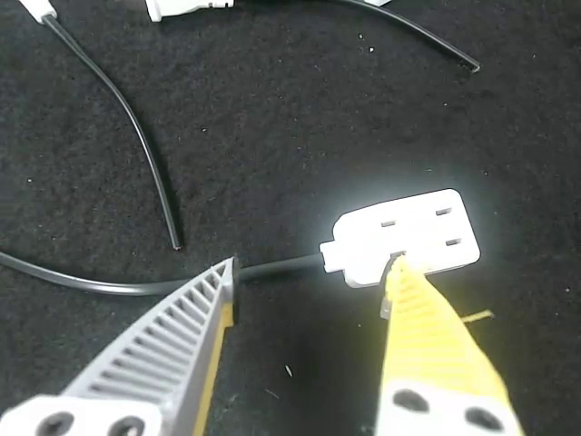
Is point (255,113) more in the foreground than the flat rectangular socket located at (403,237)?
1. No
2. Yes
1
Is point (173,171) more distant from the camera than 400 millimetres?
1. No
2. Yes
1
Tell me which of point (202,322) and point (30,317) is more distant from the lens.
1. point (30,317)
2. point (202,322)
1
